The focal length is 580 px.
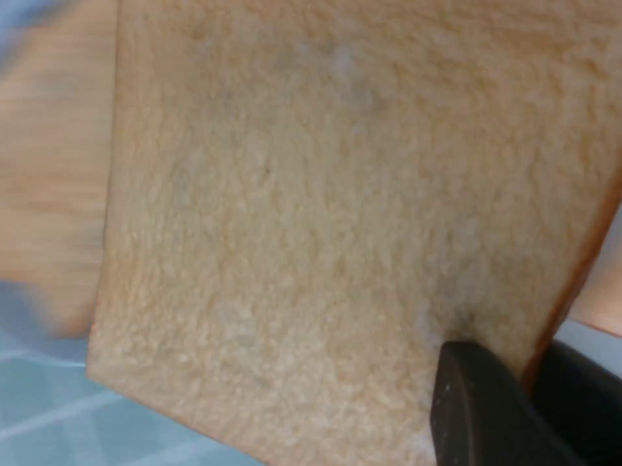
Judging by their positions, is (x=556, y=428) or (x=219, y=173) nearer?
(x=556, y=428)

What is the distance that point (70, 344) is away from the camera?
0.262m

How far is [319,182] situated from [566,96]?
0.048 meters

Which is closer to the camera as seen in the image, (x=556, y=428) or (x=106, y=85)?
(x=556, y=428)

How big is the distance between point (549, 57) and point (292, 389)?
0.267 ft

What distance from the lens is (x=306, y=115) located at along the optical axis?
12.1cm

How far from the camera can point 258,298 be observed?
0.126 metres

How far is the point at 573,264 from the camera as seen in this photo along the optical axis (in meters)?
0.110

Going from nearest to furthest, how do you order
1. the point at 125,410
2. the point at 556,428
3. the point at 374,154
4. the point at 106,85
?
the point at 556,428 < the point at 374,154 < the point at 106,85 < the point at 125,410

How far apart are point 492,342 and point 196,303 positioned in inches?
2.39

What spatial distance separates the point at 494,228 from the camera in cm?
11.4

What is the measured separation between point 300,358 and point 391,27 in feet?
0.228

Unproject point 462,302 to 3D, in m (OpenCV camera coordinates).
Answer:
(0.029, 0.014, 0.116)

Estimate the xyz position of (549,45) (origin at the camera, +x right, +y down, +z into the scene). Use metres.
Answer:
(0.042, -0.033, 0.107)

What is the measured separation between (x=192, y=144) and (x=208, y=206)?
0.014 m

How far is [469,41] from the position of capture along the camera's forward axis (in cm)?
11.1

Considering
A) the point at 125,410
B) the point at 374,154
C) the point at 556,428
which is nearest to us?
the point at 556,428

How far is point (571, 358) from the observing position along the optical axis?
11.0cm

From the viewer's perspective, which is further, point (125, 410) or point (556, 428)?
point (125, 410)

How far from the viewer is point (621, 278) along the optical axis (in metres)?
0.221

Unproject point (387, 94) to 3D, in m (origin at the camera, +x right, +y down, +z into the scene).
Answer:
(0.015, -0.027, 0.117)

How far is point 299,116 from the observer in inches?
4.77
